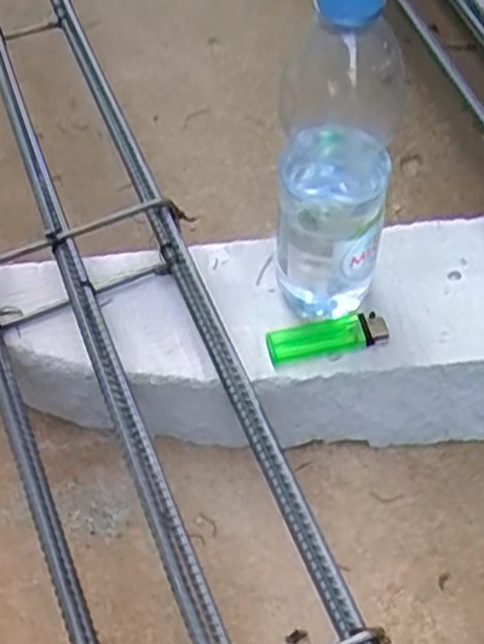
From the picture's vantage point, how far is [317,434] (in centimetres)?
56.4

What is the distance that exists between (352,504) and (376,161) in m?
0.244

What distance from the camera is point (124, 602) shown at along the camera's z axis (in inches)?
20.19

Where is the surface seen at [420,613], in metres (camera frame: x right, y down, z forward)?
(0.119, 0.194, 0.504)

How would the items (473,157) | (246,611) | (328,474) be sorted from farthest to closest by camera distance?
(473,157) → (328,474) → (246,611)

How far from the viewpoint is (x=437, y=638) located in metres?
0.495

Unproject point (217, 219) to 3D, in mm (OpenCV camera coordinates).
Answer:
(-22, -91, 709)

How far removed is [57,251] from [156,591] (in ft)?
0.768

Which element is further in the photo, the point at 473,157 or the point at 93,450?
the point at 473,157

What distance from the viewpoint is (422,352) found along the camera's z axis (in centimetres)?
52.7

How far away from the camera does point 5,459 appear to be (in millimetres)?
573

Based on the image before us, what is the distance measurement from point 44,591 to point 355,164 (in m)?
0.344

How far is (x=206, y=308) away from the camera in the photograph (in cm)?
47.9

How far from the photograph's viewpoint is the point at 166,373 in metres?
0.526

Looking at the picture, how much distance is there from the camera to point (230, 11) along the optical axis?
860mm

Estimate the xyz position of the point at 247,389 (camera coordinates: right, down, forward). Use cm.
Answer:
(0.3, 3.9, 44.2)

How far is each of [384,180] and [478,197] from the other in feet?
0.968

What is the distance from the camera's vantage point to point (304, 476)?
56.3 cm

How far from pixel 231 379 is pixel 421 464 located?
0.628 ft

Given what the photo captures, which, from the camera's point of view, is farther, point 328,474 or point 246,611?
point 328,474

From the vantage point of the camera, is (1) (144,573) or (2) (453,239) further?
(2) (453,239)

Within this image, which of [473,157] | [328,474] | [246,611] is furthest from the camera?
[473,157]

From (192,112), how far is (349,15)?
1.321ft
